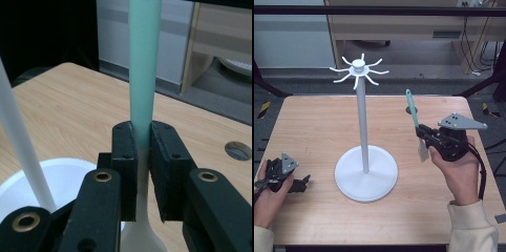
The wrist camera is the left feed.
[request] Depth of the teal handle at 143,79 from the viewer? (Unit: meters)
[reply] 0.086
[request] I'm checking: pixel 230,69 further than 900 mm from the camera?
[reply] Yes.
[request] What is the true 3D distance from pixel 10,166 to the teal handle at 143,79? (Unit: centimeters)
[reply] 38.4
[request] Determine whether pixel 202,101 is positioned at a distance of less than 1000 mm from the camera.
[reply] No.
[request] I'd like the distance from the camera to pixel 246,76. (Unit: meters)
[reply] 1.726
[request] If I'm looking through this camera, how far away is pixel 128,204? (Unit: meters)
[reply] 0.081
